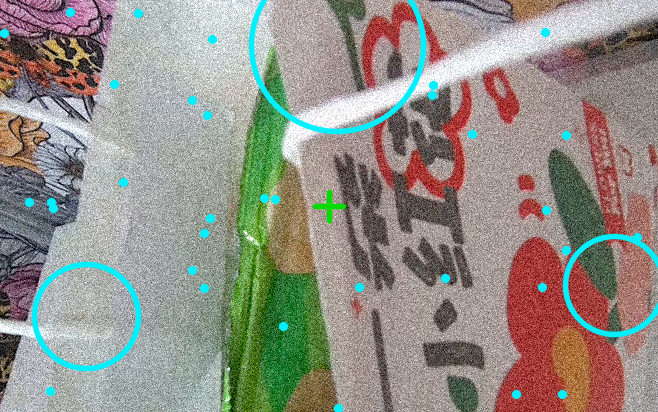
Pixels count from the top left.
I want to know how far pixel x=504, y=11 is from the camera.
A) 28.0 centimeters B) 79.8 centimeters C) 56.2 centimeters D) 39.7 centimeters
D
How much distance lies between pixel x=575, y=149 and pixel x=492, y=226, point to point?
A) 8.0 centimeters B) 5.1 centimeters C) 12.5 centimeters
A
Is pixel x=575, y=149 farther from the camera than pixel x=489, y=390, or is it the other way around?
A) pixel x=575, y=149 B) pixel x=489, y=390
A
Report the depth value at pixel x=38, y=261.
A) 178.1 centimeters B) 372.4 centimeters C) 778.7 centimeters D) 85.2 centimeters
D
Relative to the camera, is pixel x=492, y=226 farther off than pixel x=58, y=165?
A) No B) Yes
A
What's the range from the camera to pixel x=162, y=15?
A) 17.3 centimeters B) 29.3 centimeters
A
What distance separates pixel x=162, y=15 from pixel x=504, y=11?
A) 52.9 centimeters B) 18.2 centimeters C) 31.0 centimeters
C
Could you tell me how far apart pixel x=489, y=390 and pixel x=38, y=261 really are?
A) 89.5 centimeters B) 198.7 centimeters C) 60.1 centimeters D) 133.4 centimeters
A
